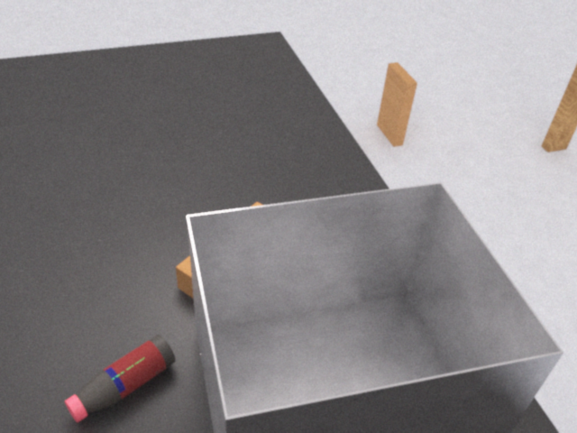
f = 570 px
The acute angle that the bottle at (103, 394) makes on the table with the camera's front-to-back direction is 43°.
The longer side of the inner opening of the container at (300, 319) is 318 mm.
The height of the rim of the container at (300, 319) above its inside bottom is 218 mm.
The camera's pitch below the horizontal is 42°.
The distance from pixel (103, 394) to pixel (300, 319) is 290 mm.
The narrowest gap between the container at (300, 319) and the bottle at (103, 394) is 34 mm.
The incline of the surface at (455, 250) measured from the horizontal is 90°.
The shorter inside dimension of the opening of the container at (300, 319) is 254 mm.
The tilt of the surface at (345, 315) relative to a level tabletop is 0°.
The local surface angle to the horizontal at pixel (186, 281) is 90°.
